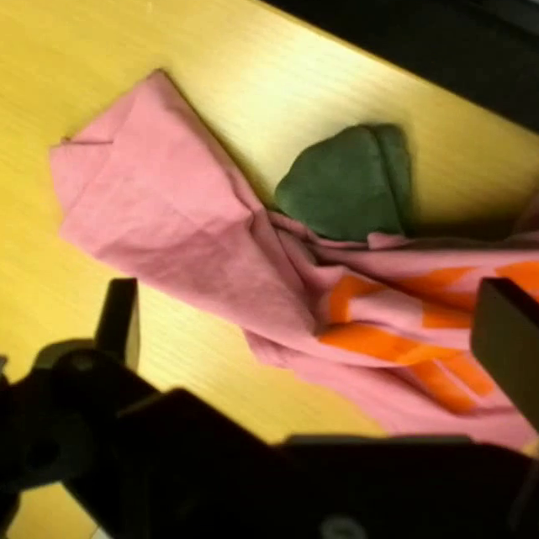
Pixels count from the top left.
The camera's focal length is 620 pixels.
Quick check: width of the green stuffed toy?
~77 millimeters.
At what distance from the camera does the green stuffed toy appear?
~361 millimeters.
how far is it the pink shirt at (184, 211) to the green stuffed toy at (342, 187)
~103 millimeters.
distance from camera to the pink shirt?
~403 millimeters.
